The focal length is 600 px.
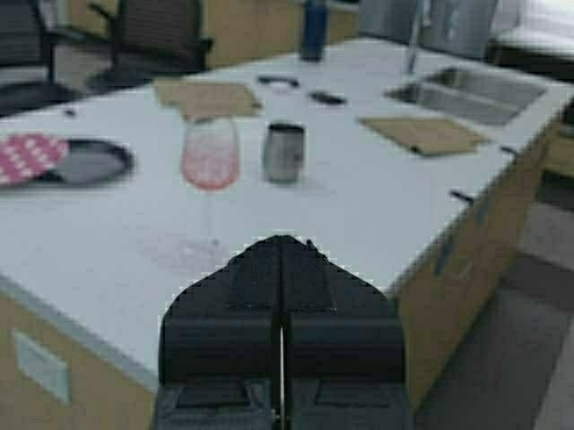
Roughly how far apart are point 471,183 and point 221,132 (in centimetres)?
69.5

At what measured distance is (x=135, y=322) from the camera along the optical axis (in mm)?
742

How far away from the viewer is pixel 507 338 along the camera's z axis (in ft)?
7.354

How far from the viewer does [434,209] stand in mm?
1142

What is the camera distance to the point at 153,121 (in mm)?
1389

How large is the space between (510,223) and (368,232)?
124.1 cm

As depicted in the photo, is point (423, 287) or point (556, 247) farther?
point (556, 247)

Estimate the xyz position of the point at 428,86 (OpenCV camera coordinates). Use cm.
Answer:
(49.1, -50.7, 206.9)

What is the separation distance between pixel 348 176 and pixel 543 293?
1.682 metres

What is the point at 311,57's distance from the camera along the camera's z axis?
2.109 meters

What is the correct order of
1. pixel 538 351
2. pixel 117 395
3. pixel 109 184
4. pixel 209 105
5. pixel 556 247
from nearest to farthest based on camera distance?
pixel 117 395 → pixel 109 184 → pixel 209 105 → pixel 538 351 → pixel 556 247

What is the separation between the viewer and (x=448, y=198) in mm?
1194

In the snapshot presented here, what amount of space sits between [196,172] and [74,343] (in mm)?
285

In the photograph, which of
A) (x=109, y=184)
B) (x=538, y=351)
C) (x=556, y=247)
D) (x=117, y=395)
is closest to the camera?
(x=117, y=395)

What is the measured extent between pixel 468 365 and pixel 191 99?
1.320 meters

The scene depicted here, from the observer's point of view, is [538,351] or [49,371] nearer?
[49,371]

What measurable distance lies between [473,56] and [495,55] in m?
0.206

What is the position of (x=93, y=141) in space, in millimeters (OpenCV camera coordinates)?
(-395, -184, 1215)

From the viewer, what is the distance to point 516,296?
8.220 ft

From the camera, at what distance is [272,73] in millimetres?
1906

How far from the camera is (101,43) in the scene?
5.120 meters

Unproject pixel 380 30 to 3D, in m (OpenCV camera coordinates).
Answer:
(0.600, -1.292, 3.811)
